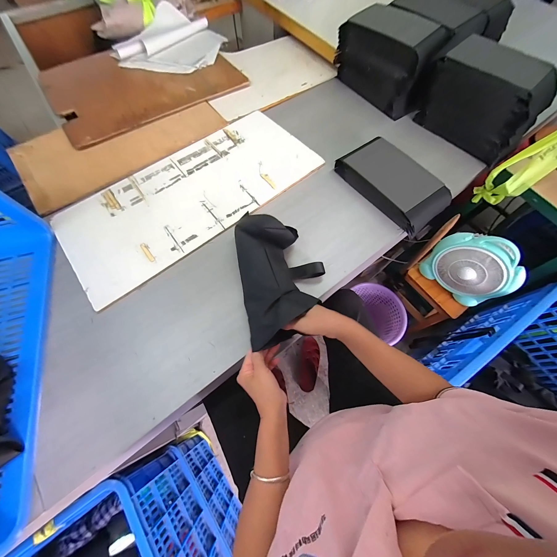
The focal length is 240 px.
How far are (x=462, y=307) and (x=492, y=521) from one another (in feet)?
2.77

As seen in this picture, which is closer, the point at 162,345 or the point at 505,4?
the point at 162,345

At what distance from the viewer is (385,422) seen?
326mm

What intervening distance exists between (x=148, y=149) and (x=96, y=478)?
78.5 cm

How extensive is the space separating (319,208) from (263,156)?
236mm

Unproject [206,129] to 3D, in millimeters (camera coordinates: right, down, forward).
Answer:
(-224, -463, 730)

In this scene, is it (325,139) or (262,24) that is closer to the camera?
(325,139)

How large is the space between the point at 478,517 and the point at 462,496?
0.46 inches

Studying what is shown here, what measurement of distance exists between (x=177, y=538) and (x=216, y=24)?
80.30 inches

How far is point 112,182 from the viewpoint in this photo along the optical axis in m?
0.66

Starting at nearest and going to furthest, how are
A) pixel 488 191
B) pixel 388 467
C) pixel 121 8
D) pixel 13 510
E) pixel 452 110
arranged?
pixel 388 467 < pixel 13 510 < pixel 452 110 < pixel 488 191 < pixel 121 8

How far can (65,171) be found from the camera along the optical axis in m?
0.64

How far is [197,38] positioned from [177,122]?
0.42m

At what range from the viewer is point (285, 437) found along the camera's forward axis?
0.39 metres

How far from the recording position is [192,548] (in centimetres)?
59.8

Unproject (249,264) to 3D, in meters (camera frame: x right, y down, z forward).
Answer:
(-0.058, -0.028, 0.479)

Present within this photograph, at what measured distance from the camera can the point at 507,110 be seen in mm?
574

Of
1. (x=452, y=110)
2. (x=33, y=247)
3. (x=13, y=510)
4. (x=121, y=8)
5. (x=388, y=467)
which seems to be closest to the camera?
(x=388, y=467)

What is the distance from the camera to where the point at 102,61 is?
0.84 m

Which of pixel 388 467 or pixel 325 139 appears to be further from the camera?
pixel 325 139

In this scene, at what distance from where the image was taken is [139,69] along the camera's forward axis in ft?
2.72

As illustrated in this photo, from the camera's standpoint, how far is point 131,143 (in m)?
0.69

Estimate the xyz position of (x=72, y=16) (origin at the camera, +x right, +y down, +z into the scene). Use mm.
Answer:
(-976, -1246, 1117)
